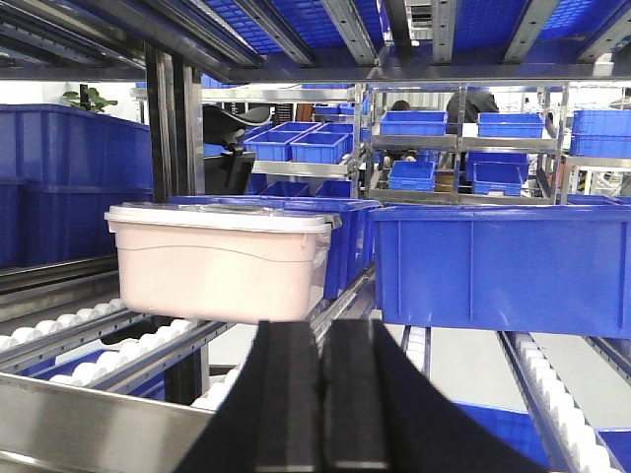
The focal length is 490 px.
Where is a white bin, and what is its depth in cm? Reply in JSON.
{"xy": [218, 260], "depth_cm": 63.7}
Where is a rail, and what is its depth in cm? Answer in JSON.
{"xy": [90, 425], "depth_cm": 37.5}
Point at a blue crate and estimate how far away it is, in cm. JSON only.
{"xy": [498, 267], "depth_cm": 65.9}
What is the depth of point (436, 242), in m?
0.675
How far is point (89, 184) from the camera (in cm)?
102.1
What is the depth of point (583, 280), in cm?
63.6
